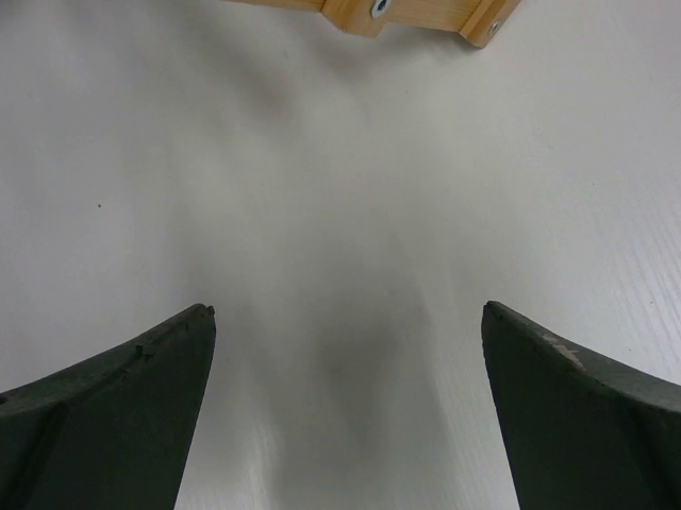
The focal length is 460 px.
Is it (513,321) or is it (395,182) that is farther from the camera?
(395,182)

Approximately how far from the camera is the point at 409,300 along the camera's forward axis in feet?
0.604

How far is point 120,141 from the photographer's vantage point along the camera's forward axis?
203 millimetres

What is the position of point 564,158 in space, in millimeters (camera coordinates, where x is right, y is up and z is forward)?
(98, 42, 198)

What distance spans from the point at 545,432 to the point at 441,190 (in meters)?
0.116

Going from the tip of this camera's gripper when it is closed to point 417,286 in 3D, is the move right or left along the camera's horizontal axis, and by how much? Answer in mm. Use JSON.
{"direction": "right", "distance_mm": 29}

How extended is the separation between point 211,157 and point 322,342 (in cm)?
9.3

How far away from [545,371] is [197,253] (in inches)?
5.52

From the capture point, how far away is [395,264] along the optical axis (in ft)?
0.616

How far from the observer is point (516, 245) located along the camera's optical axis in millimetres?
189

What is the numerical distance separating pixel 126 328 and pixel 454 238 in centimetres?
13.7

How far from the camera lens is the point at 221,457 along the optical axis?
171mm

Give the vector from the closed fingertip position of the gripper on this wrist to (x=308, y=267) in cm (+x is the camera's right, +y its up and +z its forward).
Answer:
(-1.5, 1.4, 3.9)

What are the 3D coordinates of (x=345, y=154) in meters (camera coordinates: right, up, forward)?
(0.002, 0.044, 0.200)

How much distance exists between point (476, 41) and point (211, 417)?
0.192m

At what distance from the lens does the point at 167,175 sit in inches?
7.84

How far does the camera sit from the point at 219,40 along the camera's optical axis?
0.706 feet

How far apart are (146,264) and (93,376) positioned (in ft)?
0.354

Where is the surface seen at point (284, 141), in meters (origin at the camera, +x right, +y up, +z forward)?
(-0.024, 0.050, 0.202)

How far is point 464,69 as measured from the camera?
20.9 cm

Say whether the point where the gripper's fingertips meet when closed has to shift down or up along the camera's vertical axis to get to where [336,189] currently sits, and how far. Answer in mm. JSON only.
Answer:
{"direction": "up", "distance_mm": 47}

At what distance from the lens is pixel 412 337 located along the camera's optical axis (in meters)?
0.180

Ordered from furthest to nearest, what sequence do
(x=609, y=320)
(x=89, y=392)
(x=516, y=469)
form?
(x=609, y=320), (x=516, y=469), (x=89, y=392)

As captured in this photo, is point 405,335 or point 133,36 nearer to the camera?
point 405,335

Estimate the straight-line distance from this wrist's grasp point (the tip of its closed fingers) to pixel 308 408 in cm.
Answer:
4.9

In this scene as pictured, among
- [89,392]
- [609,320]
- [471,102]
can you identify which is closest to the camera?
[89,392]

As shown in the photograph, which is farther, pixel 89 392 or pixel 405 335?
pixel 405 335
